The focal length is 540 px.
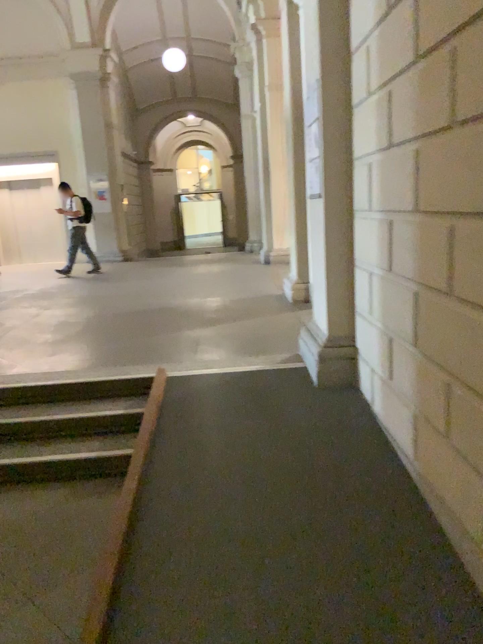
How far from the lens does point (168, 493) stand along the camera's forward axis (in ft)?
7.95

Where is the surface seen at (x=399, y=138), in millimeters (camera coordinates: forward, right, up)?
(2256, 671, 743)

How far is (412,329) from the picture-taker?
2258mm

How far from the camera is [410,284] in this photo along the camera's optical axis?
2.26 m

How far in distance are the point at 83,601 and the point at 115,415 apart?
1494 mm

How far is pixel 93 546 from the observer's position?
252 centimetres

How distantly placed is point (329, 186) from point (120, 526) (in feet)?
7.25

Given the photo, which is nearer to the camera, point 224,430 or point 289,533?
point 289,533

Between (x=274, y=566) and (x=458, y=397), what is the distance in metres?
0.90

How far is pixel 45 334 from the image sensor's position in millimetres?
4914

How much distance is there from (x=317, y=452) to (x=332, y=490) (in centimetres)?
33

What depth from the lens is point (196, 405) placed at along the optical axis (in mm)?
3277

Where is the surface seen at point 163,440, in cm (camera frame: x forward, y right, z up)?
(288, -41, -67)

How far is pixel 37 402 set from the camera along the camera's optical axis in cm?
366

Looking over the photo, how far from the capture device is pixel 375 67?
2.54 metres

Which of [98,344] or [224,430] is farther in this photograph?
[98,344]

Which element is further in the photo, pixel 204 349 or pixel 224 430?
pixel 204 349

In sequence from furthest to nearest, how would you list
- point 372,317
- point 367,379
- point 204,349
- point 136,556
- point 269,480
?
point 204,349 > point 367,379 > point 372,317 > point 269,480 > point 136,556

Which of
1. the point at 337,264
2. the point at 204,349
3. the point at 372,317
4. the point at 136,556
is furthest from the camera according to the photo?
the point at 204,349

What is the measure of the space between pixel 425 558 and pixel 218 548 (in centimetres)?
77

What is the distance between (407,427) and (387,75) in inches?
61.8

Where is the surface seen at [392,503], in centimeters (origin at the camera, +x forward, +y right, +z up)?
(225, 64, -79)

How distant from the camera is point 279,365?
383 centimetres
